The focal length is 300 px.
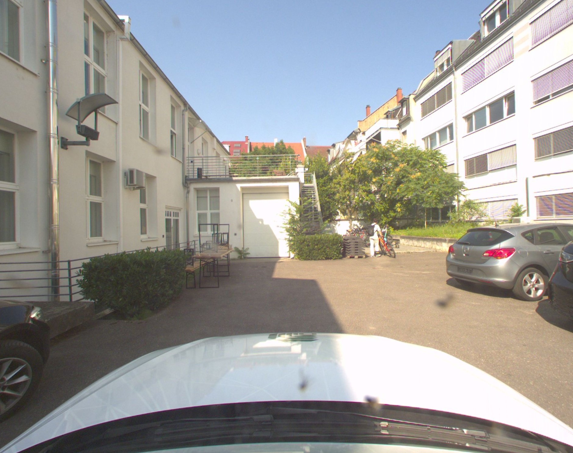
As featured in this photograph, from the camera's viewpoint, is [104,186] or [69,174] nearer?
[69,174]

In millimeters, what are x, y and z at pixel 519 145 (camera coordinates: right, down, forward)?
(13038, -4450, 16383)

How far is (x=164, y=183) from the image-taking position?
492 inches

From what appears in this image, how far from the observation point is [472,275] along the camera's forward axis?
6.12 m

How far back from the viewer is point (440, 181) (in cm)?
1887

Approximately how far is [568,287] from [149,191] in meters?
12.2

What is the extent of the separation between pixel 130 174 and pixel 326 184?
60.9ft

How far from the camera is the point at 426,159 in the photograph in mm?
21527

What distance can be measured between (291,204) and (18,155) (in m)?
10.6

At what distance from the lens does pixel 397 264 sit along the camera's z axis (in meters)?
11.3

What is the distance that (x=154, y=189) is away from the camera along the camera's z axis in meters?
11.7

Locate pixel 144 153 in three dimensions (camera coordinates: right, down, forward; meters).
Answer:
(-5.20, -2.64, 10.81)

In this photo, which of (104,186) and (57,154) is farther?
(104,186)

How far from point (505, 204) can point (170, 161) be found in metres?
18.9

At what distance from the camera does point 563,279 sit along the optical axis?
13.5 feet

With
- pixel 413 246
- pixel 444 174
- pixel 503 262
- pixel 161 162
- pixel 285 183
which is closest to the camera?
pixel 503 262

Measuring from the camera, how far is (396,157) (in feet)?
68.2

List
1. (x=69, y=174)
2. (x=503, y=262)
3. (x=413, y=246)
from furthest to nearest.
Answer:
(x=413, y=246) > (x=69, y=174) > (x=503, y=262)

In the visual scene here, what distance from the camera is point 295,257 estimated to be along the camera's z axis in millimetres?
14119

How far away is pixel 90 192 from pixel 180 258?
4834mm

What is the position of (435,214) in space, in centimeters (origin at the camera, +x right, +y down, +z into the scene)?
(1339, -105, 2656)

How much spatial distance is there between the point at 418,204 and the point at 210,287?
1921 cm

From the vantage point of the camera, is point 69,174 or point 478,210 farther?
point 478,210
